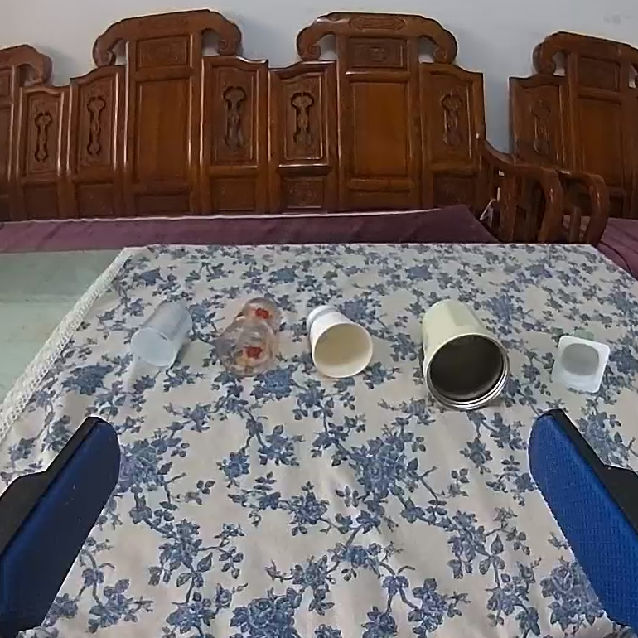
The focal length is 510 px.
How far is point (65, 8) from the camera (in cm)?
148.1
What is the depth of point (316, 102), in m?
1.57
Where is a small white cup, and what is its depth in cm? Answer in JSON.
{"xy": [342, 345], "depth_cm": 58.3}
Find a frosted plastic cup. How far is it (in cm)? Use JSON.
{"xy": [162, 334], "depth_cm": 59.4}
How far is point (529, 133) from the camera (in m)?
1.60
